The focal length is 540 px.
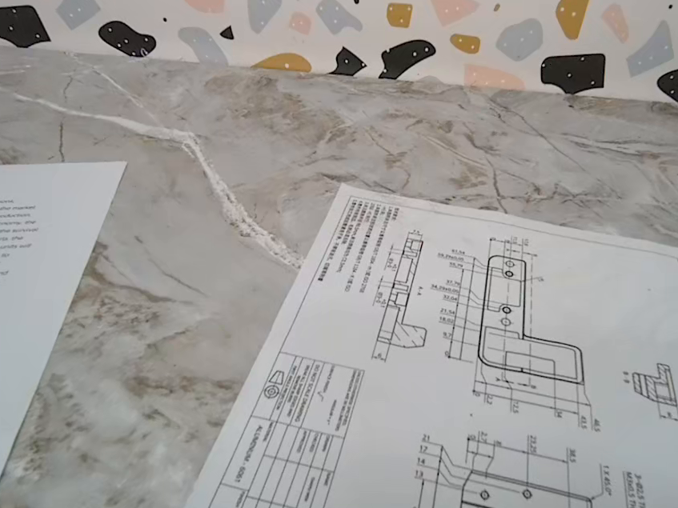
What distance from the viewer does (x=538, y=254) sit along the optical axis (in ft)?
0.93

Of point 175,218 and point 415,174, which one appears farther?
point 415,174

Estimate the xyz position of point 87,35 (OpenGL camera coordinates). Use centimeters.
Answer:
(-22.0, 18.4, -50.5)

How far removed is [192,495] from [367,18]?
37.7 cm

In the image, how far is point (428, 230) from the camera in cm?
29.9

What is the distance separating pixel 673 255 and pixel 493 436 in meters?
0.16

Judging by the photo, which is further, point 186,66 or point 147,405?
point 186,66

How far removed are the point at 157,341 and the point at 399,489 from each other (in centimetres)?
12.1

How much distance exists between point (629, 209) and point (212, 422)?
260mm

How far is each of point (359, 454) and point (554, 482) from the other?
0.07 m

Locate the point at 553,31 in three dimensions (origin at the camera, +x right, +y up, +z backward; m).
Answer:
(0.183, 0.177, -0.433)

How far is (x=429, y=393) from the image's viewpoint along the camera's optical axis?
0.732 feet

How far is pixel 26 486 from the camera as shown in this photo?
0.663 feet

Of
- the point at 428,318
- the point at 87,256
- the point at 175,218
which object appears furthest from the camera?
the point at 175,218

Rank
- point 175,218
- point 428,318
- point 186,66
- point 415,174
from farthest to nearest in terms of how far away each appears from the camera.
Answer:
point 186,66
point 415,174
point 175,218
point 428,318

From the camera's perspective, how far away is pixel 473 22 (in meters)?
0.44

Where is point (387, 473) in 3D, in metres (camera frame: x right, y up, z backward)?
(0.019, -0.075, -0.199)

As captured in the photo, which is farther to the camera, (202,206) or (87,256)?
(202,206)

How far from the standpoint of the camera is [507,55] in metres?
0.45

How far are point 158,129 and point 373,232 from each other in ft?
0.58

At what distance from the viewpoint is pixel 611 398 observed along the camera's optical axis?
0.714ft

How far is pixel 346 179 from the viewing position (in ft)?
1.10

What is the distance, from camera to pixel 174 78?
0.44m
